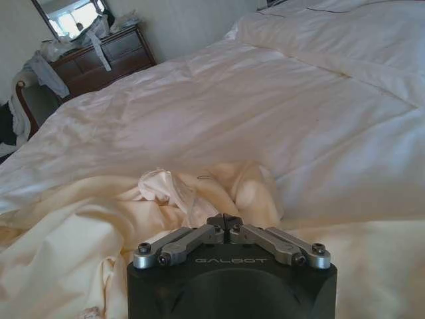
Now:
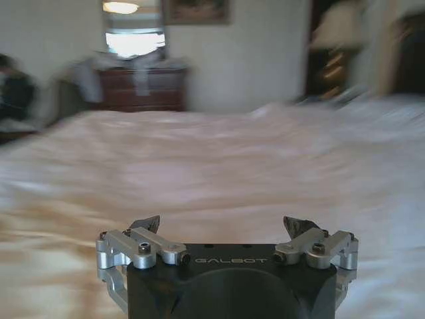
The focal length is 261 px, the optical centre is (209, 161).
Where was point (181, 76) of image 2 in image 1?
[138, 33]
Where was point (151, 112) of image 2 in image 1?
[123, 79]
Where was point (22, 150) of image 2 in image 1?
[12, 162]
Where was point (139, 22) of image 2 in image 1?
out of view
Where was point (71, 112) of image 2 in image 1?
[49, 115]
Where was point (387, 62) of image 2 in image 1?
out of view
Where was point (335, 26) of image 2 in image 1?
out of view
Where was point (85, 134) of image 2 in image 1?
[67, 124]
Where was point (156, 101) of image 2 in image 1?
[125, 69]
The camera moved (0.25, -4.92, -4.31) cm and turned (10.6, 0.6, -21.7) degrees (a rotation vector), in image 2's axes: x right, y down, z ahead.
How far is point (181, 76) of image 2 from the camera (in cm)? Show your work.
Match in image 1: (138, 33)
Lens distortion: small
Without the rotation = (138, 33) rotated by (-10.6, -0.6, 21.7) degrees = (181, 71)
Disparity in y = 71 - 76 = -5 px, too small to triangulate
Depth by eye ≈ 299.0 cm
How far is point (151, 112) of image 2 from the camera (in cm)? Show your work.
Match in image 1: (123, 79)
Lens distortion: small
Without the rotation = (123, 79) rotated by (-10.6, -0.6, 21.7) degrees = (150, 104)
Disparity in y = 104 - 112 = -8 px, too small to triangulate
Depth by eye ≈ 164.1 cm
